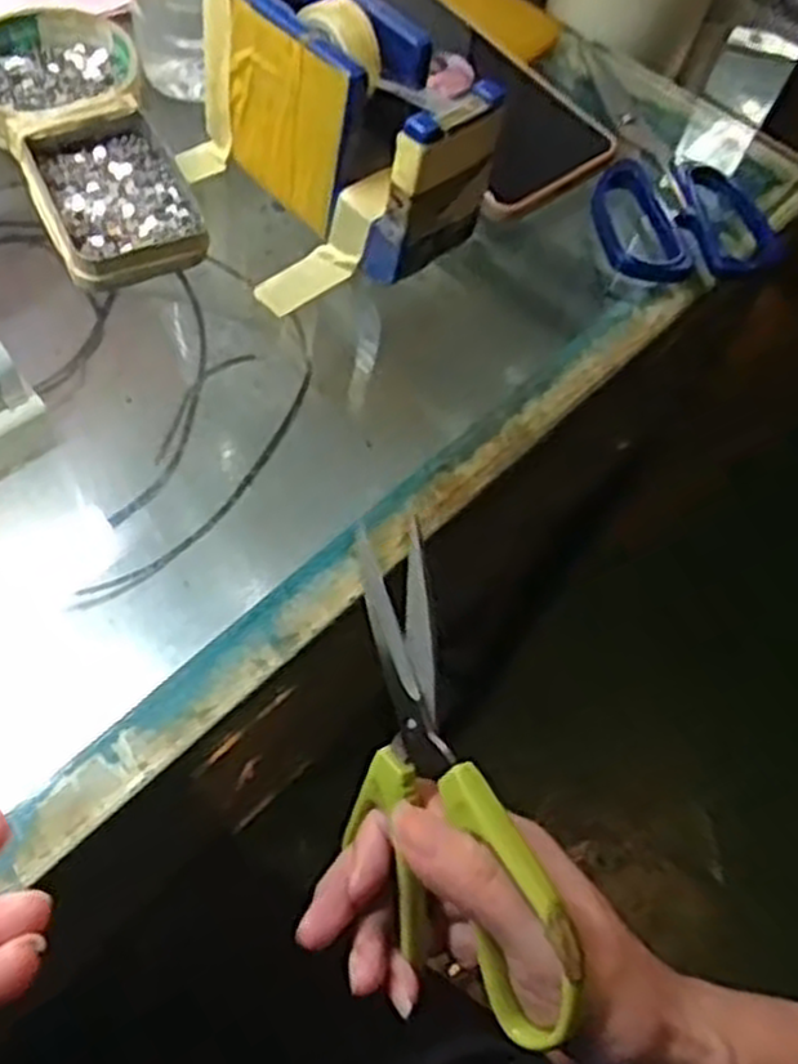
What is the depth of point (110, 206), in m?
0.420
